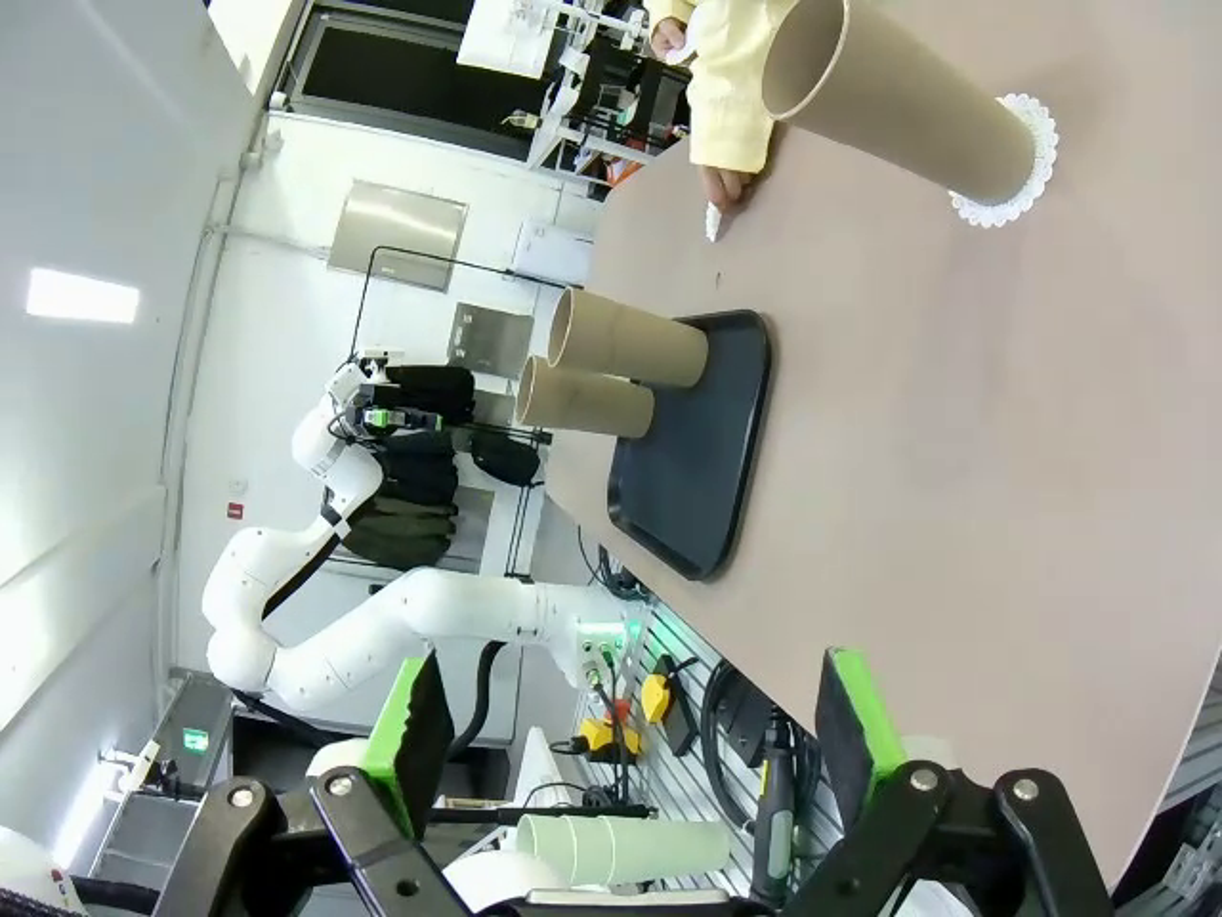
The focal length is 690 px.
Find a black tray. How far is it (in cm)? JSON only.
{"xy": [676, 486], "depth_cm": 75.1}
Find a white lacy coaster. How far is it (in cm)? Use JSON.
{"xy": [982, 214], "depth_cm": 37.2}
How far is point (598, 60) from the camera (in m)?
2.732
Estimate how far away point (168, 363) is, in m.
3.405
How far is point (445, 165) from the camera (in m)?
4.120
